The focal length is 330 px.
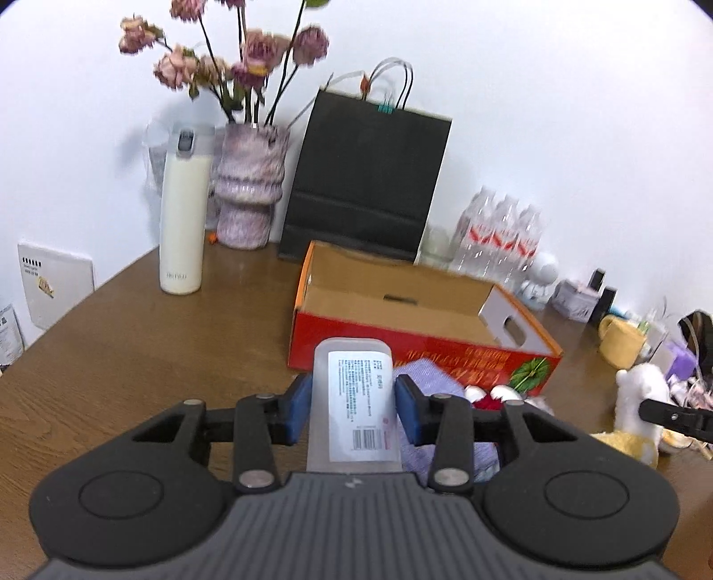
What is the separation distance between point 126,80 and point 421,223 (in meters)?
0.78

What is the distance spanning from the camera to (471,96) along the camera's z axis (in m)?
0.58

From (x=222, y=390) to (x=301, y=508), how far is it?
26.9cm

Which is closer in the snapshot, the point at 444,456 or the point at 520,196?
the point at 444,456

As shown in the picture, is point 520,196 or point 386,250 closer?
point 386,250

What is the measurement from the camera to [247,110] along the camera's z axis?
48.8cm

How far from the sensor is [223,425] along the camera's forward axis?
0.09m

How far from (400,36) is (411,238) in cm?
43.4

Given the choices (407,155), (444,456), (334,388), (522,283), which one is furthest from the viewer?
(522,283)

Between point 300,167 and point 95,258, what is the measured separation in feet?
2.20

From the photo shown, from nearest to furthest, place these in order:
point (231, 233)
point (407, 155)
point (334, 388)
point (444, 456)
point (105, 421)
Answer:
1. point (444, 456)
2. point (334, 388)
3. point (105, 421)
4. point (407, 155)
5. point (231, 233)

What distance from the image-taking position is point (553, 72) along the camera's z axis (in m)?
0.54

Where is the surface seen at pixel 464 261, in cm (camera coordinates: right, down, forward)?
(23.9, -8.5, 70.7)

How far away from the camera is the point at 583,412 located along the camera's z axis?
0.37m

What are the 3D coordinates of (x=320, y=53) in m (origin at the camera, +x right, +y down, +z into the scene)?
(-0.057, -0.388, 0.418)

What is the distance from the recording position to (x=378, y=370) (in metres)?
0.14

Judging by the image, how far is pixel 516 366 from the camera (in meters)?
0.35

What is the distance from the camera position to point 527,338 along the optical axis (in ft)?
1.42

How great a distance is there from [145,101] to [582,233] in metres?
1.13

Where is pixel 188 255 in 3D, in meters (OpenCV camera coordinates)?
(-0.222, -0.059, 0.398)

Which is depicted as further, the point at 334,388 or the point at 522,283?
the point at 522,283

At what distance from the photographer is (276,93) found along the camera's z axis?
55.8 cm

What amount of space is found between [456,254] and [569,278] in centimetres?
36.6
